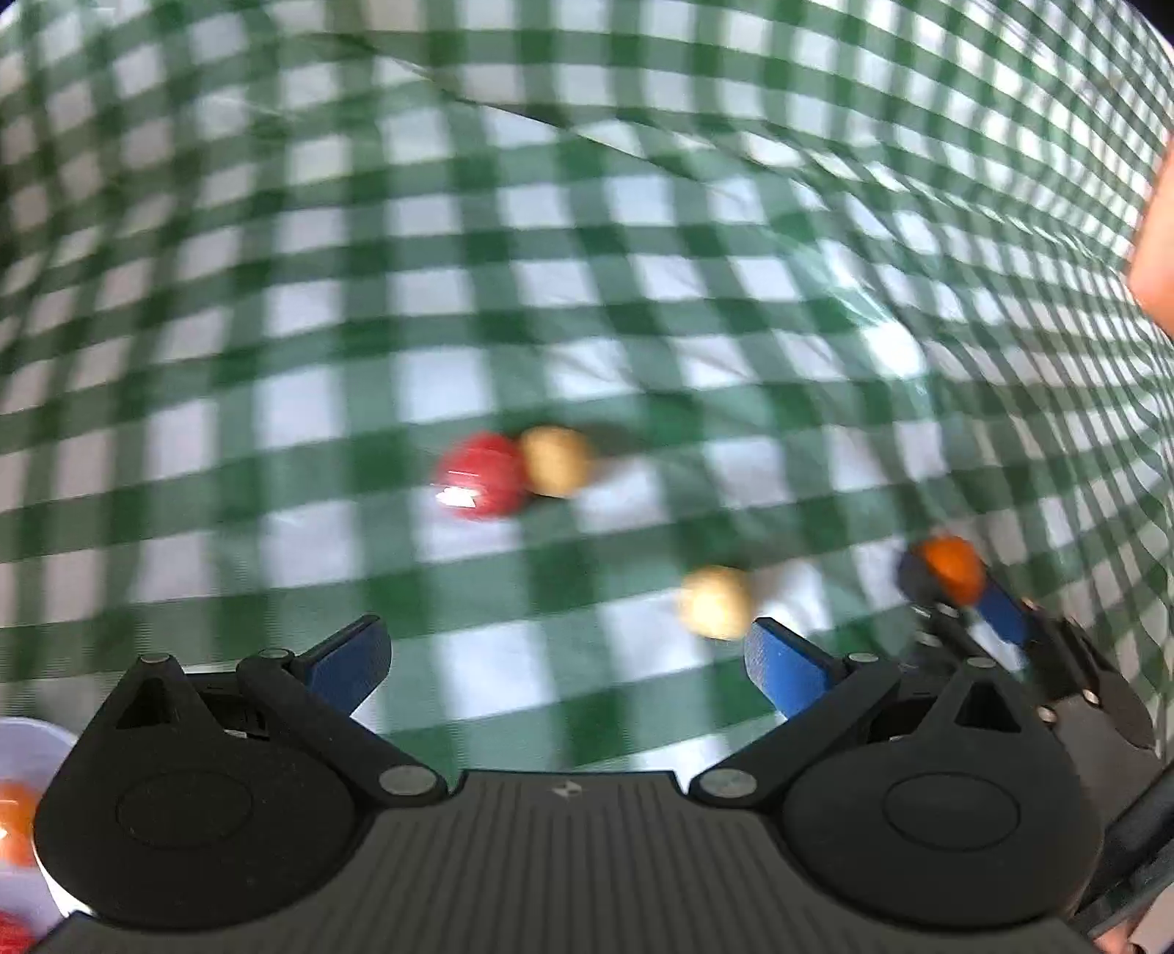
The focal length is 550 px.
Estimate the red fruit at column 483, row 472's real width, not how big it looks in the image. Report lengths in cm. about 3.2 cm
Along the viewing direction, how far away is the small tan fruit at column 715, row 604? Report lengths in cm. about 19.2 cm
